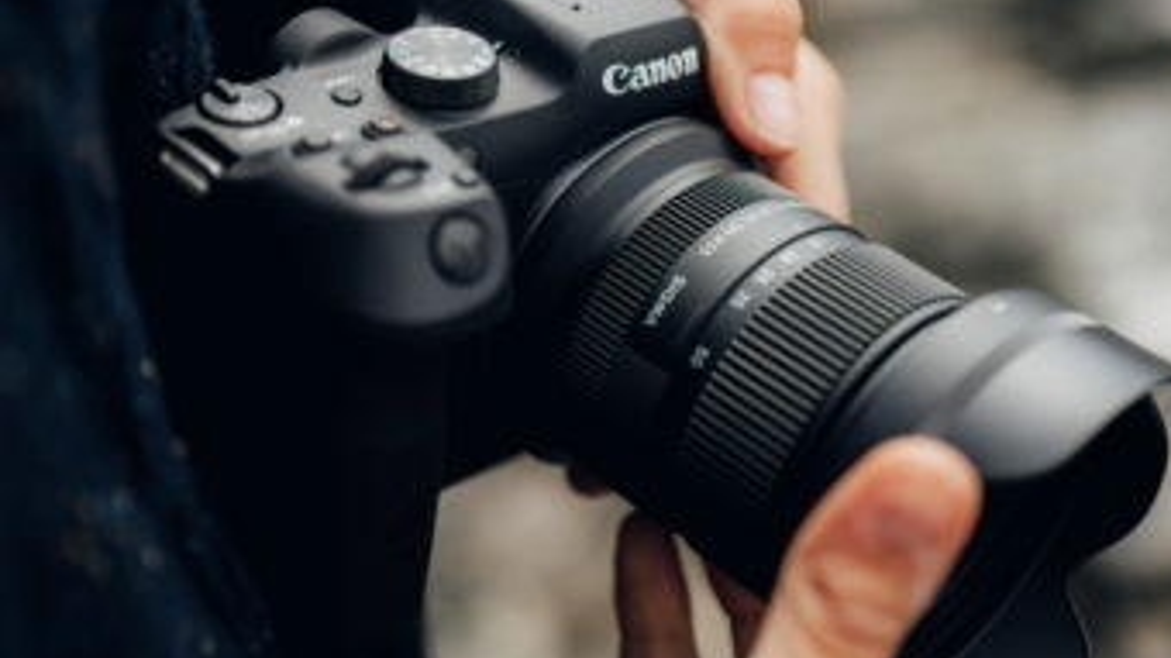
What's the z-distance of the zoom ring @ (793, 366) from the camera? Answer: It's 466 mm away.
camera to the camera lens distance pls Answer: The depth is 462 mm.
